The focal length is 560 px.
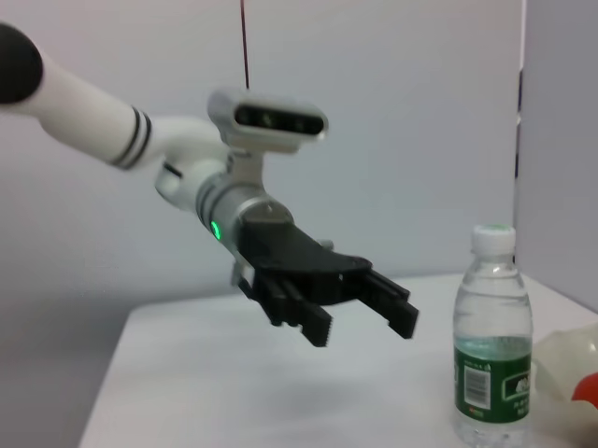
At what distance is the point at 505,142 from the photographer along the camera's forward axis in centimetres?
86.6

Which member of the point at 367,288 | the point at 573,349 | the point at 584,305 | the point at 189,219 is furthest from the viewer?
the point at 189,219

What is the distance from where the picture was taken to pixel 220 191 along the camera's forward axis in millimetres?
503

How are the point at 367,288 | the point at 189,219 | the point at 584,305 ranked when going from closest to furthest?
1. the point at 367,288
2. the point at 584,305
3. the point at 189,219

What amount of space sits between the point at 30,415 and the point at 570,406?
78.5 cm

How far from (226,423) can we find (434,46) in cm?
59.2

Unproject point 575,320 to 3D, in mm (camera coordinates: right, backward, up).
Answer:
(334, -708, -118)

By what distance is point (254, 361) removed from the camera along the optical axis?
2.072 ft

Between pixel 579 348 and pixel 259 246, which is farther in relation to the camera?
pixel 579 348

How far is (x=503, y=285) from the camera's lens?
43.6cm

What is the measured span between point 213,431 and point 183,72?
50.4cm

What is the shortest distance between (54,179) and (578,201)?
70.7 cm

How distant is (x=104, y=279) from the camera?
2.753 ft

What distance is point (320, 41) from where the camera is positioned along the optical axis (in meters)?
0.81

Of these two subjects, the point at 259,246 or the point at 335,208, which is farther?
the point at 335,208

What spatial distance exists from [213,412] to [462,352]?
239 millimetres

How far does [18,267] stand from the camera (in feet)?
2.70

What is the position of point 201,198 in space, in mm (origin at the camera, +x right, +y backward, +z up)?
(-96, -520, 25)

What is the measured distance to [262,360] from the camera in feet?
2.08

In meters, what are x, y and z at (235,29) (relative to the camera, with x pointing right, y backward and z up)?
(-0.096, -0.792, 0.273)

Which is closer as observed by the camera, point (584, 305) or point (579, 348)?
point (579, 348)

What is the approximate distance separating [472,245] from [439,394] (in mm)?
182

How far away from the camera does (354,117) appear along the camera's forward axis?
83.8 centimetres
